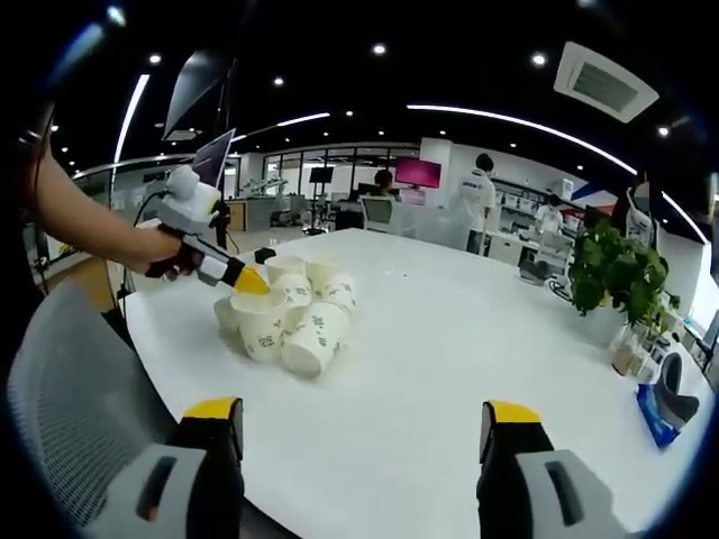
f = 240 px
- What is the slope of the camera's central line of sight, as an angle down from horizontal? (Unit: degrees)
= 18
